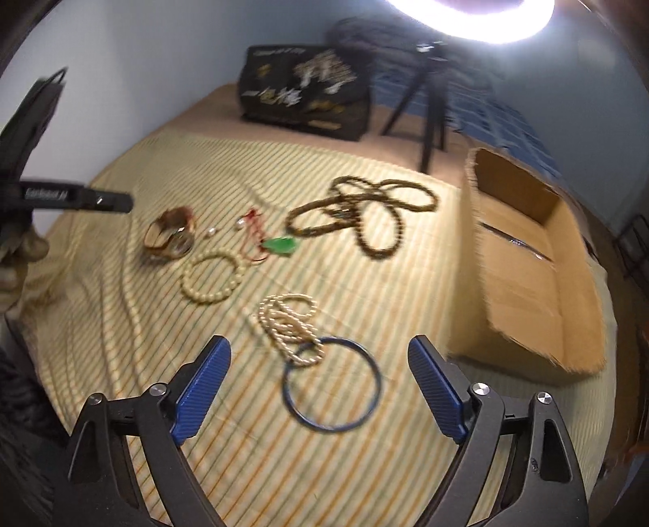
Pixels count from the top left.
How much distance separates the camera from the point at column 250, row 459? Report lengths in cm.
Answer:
Around 13.0 cm.
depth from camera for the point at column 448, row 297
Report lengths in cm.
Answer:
Around 20.0 cm.
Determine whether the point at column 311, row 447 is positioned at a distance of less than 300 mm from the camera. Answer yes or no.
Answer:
Yes.
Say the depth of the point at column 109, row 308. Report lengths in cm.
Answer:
Around 18.6 cm.
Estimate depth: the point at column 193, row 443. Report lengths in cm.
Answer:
Around 13.2 cm.
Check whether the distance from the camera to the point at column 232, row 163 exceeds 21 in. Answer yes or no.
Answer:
No.
